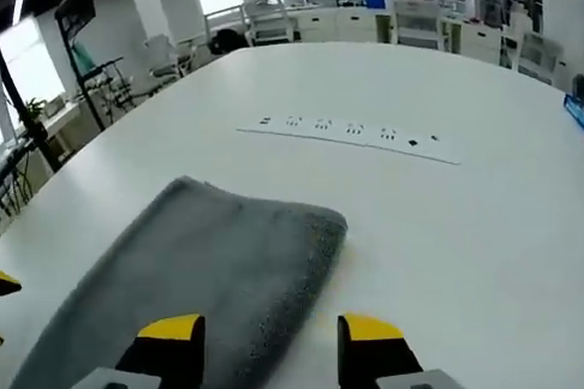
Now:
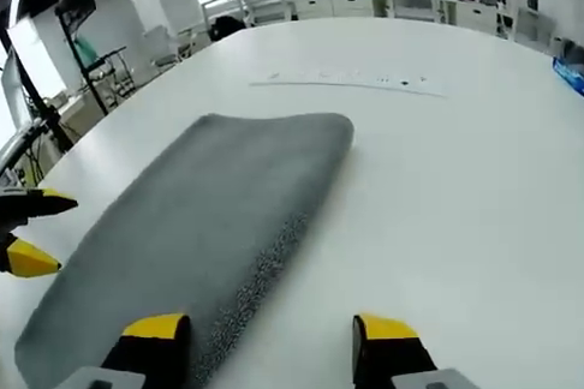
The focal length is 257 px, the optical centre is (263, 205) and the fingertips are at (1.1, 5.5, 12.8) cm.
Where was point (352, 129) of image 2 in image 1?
[345, 227]
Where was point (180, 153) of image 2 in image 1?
[155, 222]
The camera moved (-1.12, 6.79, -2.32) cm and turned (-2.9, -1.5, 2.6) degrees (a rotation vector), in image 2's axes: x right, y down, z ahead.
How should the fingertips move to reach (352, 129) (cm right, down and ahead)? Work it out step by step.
Same point in image 1: (345, 227)
Lens distortion: too large to triangulate
Depth by eye ≈ 19.7 cm
Right of the camera ≈ 7.4 cm
Down from the camera ≈ -6.3 cm
Offset = (right, down, depth) - fingertips = (7.4, -6.3, 19.7) - (1.1, 5.5, 12.8) = (6.3, -11.8, 6.9) cm
Between the fingers? no
